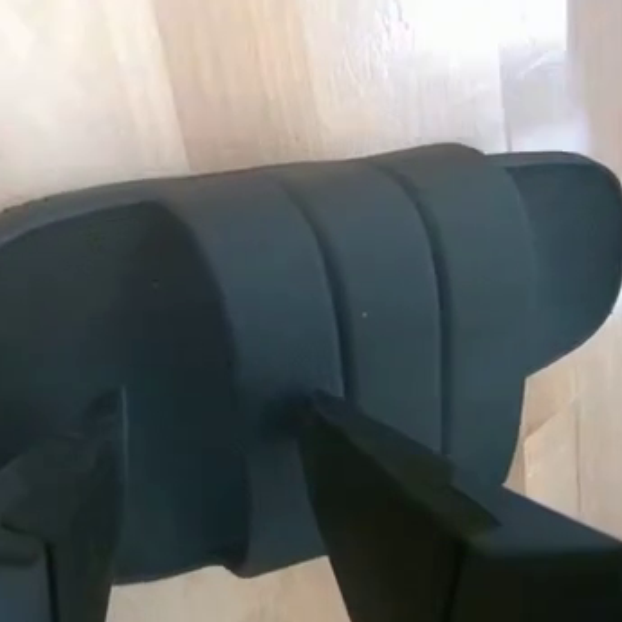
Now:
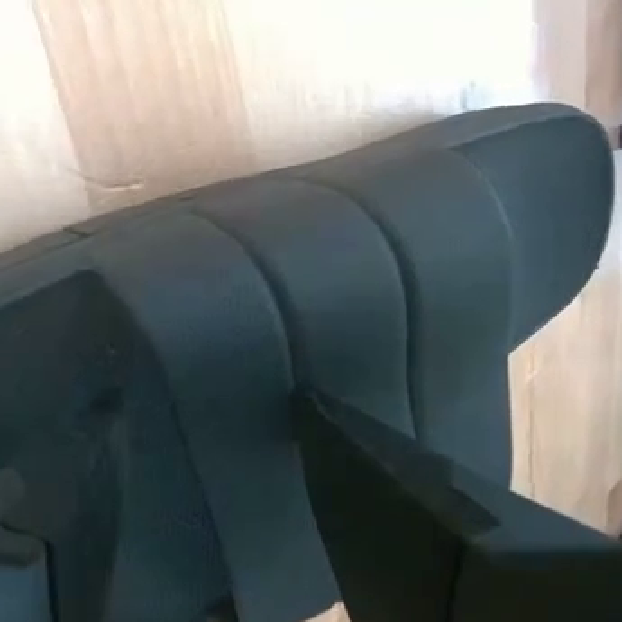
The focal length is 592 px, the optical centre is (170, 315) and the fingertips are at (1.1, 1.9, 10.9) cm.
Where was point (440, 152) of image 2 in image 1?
[487, 164]
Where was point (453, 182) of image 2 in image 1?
[489, 188]
